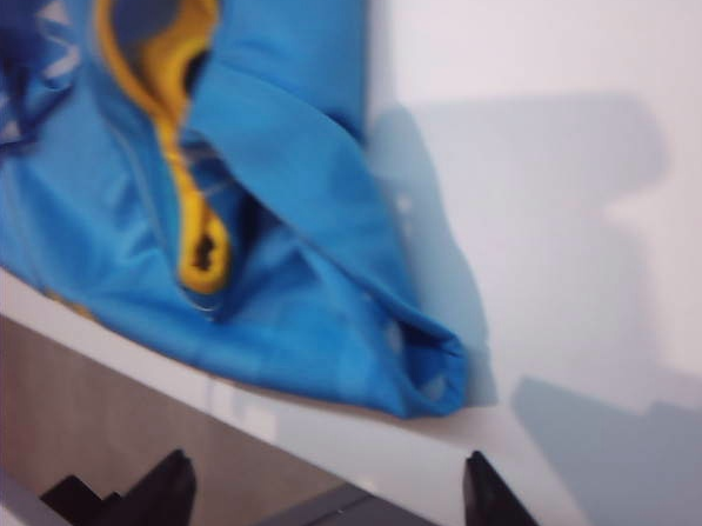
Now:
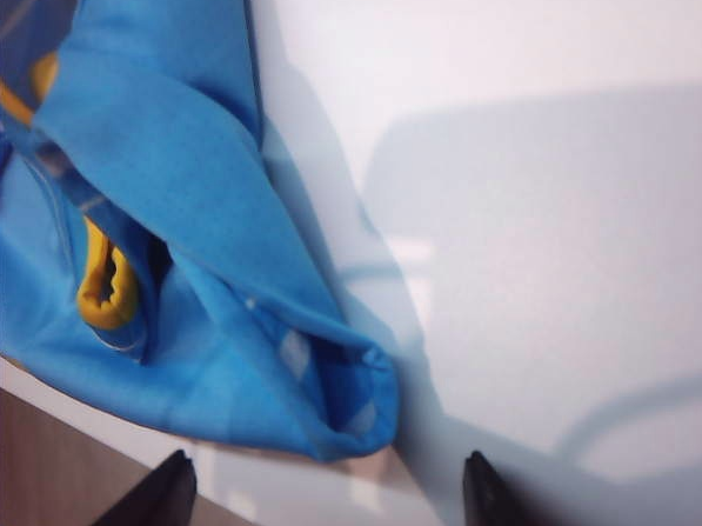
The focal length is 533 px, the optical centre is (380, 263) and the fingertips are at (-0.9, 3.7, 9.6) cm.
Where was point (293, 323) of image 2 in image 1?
[398, 314]
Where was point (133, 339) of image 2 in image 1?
[215, 302]
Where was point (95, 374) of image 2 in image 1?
[169, 327]
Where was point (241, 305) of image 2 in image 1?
[359, 297]
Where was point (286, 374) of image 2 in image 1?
[391, 354]
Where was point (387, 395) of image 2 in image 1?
[460, 375]
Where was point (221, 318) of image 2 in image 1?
[344, 305]
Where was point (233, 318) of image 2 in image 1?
[353, 306]
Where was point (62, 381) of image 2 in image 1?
[133, 330]
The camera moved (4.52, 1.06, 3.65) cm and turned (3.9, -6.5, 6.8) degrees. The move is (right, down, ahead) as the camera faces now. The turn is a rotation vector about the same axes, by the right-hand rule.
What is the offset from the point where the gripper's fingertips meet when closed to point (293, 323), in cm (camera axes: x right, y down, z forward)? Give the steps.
Same point in image 1: (398, 314)
Lens distortion: small
Without the rotation = (398, 314) rotated by (-3.9, 6.5, -6.8) degrees = (468, 345)
Parallax in x = 468 − 293 = 175 px
Pixels from centre = 468 − 380 = 88 px
Depth = (focal length × move right − pixels from centre × move ahead) ÷ parallax = (533 × 4.52 − 88 × 3.65) ÷ 175 = (2409.16 − 321.2) ÷ 175 = 2087.96 ÷ 175 = 11.9 cm
Right of the camera = (x − centre x) × depth ÷ focal length = (293 − 380) × 11.9 ÷ 533 = -1.9 cm
Down from the camera = (y − centre y) × depth ÷ focal length = (323 − 263) × 11.9 ÷ 533 = 1.3 cm
From the fingertips = (right, down, depth) − fingertips = (-1.9, 1.3, 11.9) − (-0.9, 3.7, 9.6) = (-1.0, -2.4, 2.3) cm
Would closing now pinch that exact spot? no
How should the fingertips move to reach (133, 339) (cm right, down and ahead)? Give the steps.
Same point in image 1: (215, 302)
Lens distortion: small
Without the rotation = (215, 302) rotated by (-3.9, 6.5, -6.8) degrees = (286, 353)
Parallax in x = 286 − 133 = 153 px
Pixels from centre = 286 − 380 = -94 px
Depth = (focal length × move right − pixels from centre × move ahead) ÷ parallax = (533 × 4.52 − (-94) × 3.65) ÷ 153 = (2409.16 − (-343.1)) ÷ 153 = 2752.26 ÷ 153 = 18.0 cm
Right of the camera = (x − centre x) × depth ÷ focal length = (133 − 380) × 18.0 ÷ 533 = -8.3 cm
Down from the camera = (y − centre y) × depth ÷ focal length = (339 − 263) × 18.0 ÷ 533 = 2.6 cm
From the fingertips = (right, down, depth) − fingertips = (-8.3, 2.6, 18.0) − (-0.9, 3.7, 9.6) = (-7.4, -1.1, 8.4) cm
Would closing now pinch that exact spot? no
